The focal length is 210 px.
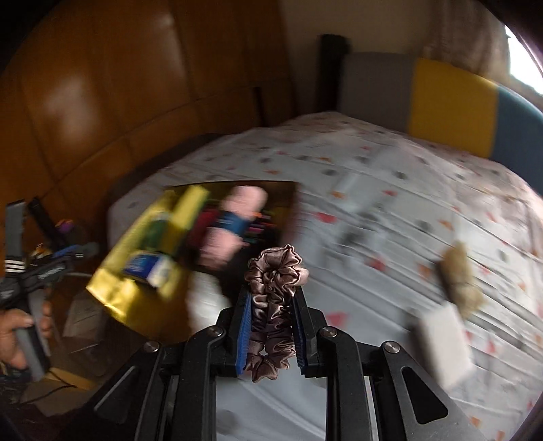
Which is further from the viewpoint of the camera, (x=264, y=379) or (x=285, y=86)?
(x=285, y=86)

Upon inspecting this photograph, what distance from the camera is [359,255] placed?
26.5 centimetres

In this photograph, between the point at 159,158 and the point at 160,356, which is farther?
the point at 159,158

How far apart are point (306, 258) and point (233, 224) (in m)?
0.108

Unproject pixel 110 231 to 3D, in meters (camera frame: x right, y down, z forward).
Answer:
(-0.420, -0.014, 0.434)

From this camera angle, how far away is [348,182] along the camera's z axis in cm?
38.4

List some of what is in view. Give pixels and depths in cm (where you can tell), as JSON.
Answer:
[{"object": "blurred gold tray", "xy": [113, 297], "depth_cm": 27.1}, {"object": "white sponge", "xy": [445, 339]}, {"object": "mauve satin scrunchie", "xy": [276, 271], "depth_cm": 11.8}, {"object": "beige rolled cloth", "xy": [461, 281]}]

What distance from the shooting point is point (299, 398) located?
15.6 cm

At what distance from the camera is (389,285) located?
226 millimetres

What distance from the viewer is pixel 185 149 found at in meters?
0.767

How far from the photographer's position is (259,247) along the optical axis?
266mm

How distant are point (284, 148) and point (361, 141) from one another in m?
0.226

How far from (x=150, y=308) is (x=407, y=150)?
67.7cm

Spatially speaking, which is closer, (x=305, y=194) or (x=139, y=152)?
(x=305, y=194)

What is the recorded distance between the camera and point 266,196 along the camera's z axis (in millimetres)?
348

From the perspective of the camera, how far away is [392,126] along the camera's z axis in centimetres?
70.3

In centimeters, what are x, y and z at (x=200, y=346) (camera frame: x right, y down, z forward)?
(-2.6, 4.1, 6.7)

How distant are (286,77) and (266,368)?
1.564 metres
